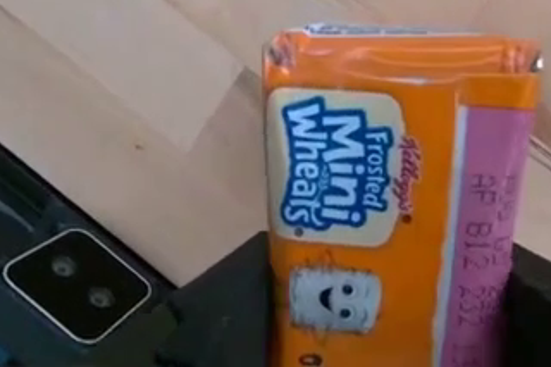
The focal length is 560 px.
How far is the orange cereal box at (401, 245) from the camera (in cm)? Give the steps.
Real span ≈ 3.7 cm
Endpoints: (270, 237), (512, 253)
Apparent span = √((512 − 270)² + (253 − 237)²) = 243 px
Depth = focal length × real span ÷ apparent span = 560 × 3.7 ÷ 243 = 8.5 cm
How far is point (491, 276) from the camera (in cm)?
8.5
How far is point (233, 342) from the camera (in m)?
0.072
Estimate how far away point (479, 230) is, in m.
0.083
